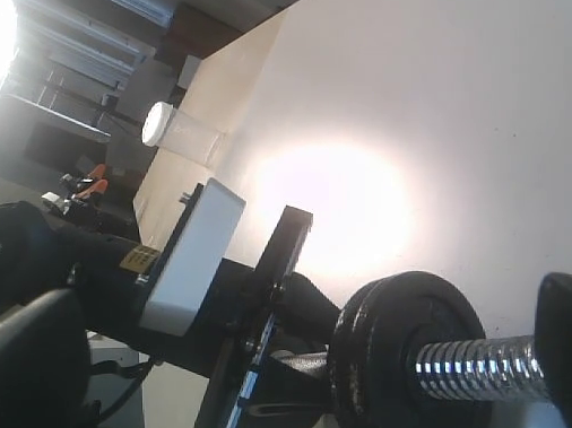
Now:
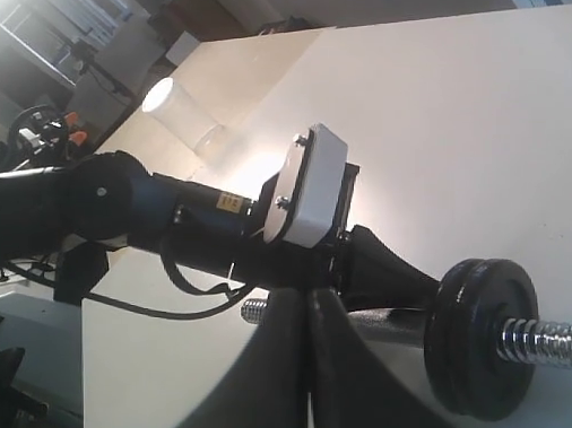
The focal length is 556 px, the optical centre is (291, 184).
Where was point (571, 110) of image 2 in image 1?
out of view
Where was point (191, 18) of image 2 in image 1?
[191, 40]
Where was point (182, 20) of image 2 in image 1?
[184, 45]
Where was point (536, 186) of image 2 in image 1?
[482, 90]
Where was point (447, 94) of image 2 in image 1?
[390, 24]
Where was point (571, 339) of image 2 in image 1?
moved
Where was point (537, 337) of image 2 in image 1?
moved
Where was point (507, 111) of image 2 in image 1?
[445, 19]
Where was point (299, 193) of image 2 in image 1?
moved
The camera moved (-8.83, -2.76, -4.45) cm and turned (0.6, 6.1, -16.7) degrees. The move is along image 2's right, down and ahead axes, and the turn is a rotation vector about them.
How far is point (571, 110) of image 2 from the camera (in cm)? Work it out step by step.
Match in image 1: out of view, so can't triangulate
Estimated depth ≈ 45.4 cm
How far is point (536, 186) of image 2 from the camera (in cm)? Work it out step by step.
Match in image 1: (482, 90)
Lens distortion: small
Without the rotation = (482, 90) rotated by (-0.6, -6.1, 16.7) degrees = (436, 147)
Shift in x = 436 - 536 = -100 px
Pixels from centre = 436 - 291 = 145 px
Depth = (focal length × move right - pixels from centre × move ahead) / shift = (556 × (-8.83) - 145 × (-4.45)) / (-100) = (-4909.48 - (-645.25)) / (-100) = -4264.23 / (-100) = 42.6 cm
